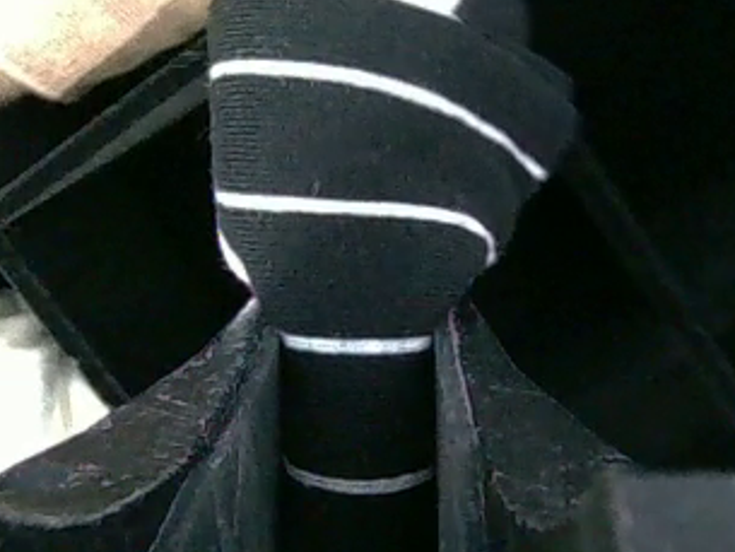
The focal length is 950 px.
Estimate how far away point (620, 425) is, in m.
0.198
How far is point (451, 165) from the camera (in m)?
0.119
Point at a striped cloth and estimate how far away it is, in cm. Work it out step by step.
Position in the image: (389, 131)
Endpoints: (223, 236), (514, 224)
Size in pixels = sqrt((514 - 223)^2 + (236 - 224)^2) = 291 px
Real size ≈ 3.8 cm
Depth = focal length * real size / size in pixels = 950 * 3.8 / 291 = 12.4 cm
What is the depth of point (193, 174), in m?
0.187
